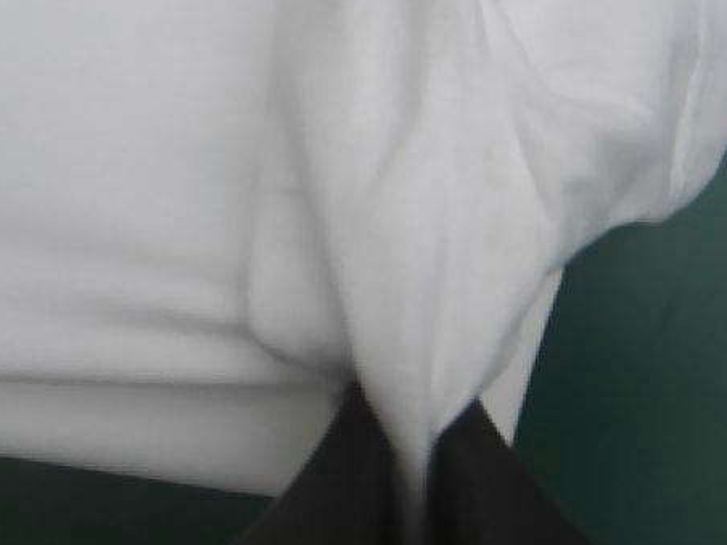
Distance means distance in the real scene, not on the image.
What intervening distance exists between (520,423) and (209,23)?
0.381 feet

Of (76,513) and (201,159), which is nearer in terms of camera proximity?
(201,159)

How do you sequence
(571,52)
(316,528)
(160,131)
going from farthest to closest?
(160,131), (571,52), (316,528)

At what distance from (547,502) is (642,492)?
0.366 feet

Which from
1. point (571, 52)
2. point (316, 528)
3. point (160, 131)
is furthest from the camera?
point (160, 131)

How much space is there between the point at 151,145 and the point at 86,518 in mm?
94

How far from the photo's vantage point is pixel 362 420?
105 mm

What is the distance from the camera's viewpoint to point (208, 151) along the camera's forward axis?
175 mm

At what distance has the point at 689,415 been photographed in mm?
183

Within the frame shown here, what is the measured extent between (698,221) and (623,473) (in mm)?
61

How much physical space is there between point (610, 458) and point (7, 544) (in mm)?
149

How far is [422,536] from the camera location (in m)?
0.107

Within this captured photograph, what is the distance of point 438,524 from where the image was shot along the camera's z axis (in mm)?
99

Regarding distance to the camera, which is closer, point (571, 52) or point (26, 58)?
point (571, 52)

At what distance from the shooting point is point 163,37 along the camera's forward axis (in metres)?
0.176

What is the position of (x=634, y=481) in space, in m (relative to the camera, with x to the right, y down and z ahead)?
(0.063, 0.048, 0.185)

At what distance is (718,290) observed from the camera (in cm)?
18.0

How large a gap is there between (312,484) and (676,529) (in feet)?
0.418

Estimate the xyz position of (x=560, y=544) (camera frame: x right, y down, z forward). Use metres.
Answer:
(0.019, 0.026, 0.078)

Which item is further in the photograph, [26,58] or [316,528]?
[26,58]

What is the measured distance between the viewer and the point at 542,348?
0.615 feet

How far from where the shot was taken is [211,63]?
0.573ft

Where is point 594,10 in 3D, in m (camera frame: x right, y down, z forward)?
(0.045, -0.052, 0.152)
